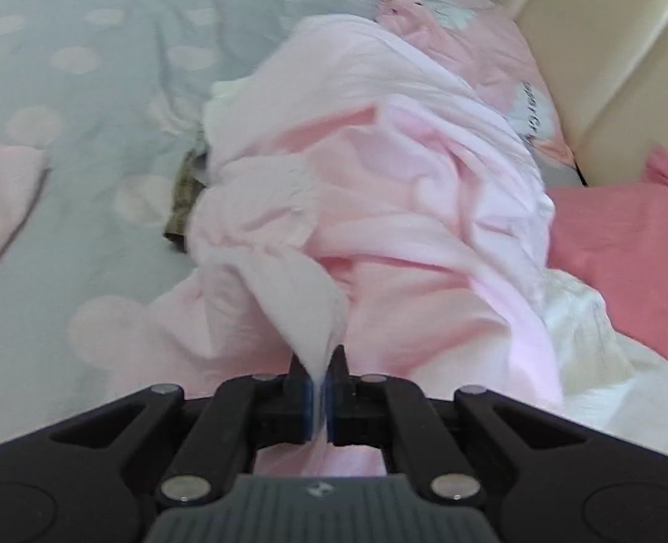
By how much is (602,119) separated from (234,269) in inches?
35.11

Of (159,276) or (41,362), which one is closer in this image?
(41,362)

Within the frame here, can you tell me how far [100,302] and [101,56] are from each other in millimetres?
378

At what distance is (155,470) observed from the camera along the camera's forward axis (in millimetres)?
69

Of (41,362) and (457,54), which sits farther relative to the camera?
(457,54)

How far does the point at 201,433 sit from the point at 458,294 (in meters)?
0.160

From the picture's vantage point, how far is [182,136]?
0.476 metres

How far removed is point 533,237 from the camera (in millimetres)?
280

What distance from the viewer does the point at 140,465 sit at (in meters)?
0.065

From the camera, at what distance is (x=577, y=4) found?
32.69 inches

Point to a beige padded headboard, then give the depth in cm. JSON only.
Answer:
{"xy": [637, 30], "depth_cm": 68.0}

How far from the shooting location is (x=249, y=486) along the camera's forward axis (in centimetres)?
5.7

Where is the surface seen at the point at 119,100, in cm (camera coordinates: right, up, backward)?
(-25.3, 19.9, -47.4)

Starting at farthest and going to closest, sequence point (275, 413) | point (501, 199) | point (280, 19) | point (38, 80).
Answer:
point (280, 19) > point (38, 80) > point (501, 199) > point (275, 413)

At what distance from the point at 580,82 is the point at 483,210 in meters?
0.812

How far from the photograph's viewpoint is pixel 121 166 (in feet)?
1.378

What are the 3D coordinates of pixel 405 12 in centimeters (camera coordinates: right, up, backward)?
(15.5, 55.0, -86.6)

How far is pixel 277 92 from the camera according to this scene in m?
0.321
